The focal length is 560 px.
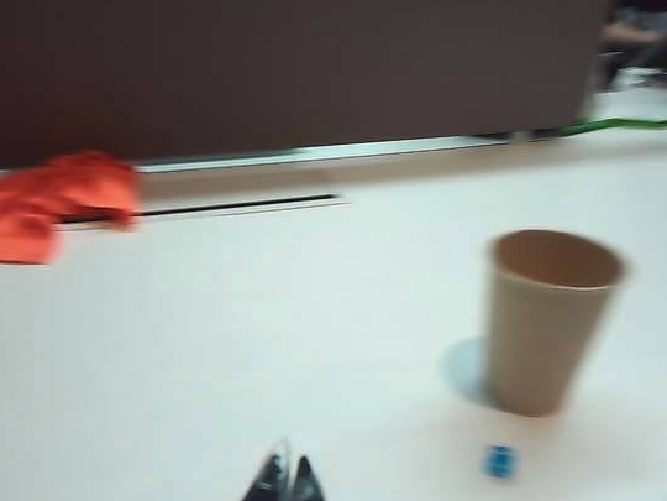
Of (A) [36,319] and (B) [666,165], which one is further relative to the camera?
(B) [666,165]

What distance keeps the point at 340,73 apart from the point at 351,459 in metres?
0.517

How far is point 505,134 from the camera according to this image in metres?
0.840

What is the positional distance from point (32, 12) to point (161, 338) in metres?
0.400

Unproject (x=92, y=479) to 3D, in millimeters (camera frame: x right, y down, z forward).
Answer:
(-123, 116, 288)

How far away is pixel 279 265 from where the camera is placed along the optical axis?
19.45 inches

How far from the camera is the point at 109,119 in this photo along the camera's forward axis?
64.9 centimetres

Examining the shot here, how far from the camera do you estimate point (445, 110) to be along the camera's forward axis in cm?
76.0

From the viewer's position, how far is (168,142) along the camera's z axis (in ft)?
2.232

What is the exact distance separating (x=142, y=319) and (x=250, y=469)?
0.553 ft

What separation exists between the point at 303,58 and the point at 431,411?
482mm

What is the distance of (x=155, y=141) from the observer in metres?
0.675

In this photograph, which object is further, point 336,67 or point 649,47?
point 649,47

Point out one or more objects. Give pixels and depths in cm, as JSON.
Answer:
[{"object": "cup", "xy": [550, 319], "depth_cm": 29.0}]

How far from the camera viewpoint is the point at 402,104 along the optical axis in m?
0.738

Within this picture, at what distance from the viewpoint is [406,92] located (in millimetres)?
733

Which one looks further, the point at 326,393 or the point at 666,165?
the point at 666,165

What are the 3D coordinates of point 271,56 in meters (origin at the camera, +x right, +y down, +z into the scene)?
(-0.073, -0.228, 0.664)
